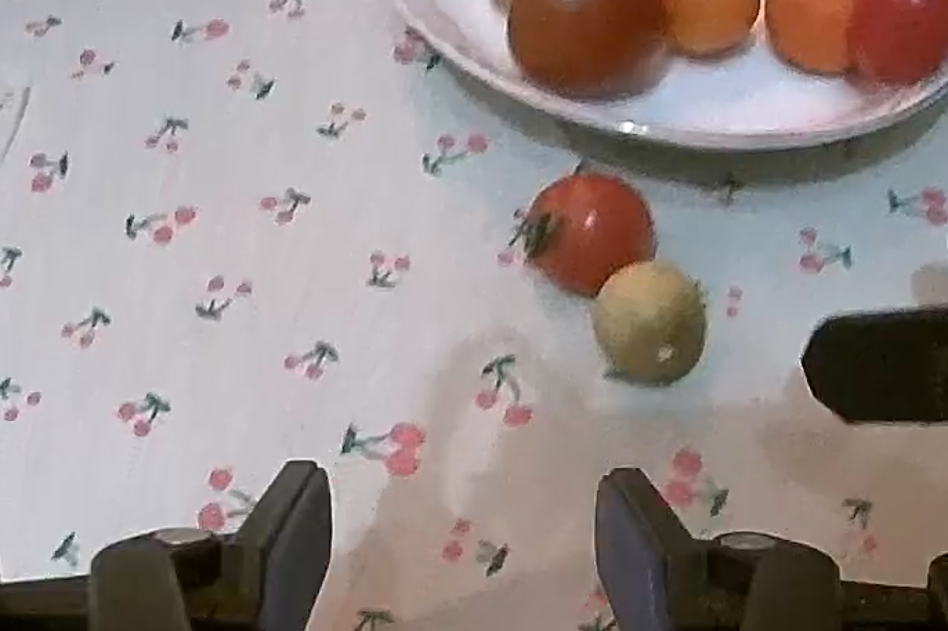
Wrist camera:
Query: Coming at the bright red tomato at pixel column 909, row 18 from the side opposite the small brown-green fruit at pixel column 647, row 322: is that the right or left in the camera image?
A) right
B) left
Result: A
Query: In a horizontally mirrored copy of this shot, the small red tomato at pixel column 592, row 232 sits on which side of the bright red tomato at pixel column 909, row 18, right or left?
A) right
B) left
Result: A
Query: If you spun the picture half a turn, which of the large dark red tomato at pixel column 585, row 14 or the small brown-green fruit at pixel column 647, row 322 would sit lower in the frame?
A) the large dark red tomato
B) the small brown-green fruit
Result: A
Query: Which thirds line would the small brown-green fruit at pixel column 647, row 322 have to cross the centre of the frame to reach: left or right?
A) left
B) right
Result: A
